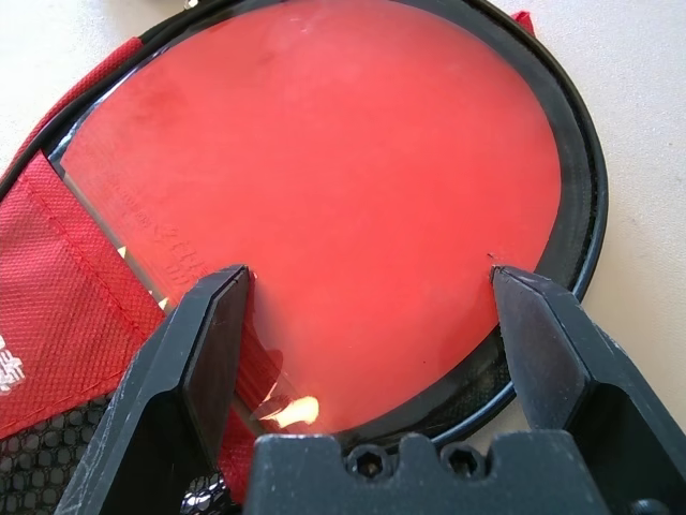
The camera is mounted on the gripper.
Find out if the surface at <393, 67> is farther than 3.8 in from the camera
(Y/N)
Y
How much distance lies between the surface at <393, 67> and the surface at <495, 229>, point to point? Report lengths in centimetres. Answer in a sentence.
Going straight from the surface at <393, 67> to the surface at <495, 229> covers 7.1 cm.
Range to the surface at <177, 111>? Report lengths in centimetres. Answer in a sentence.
The estimated depth of the surface at <177, 111> from the camera is 14.7 cm.
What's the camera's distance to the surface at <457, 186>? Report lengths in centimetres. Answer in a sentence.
Relative to the camera, the surface at <457, 186> sits at a depth of 13.6 cm.
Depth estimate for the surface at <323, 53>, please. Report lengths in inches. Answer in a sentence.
The surface at <323, 53> is at a depth of 6.2 in.
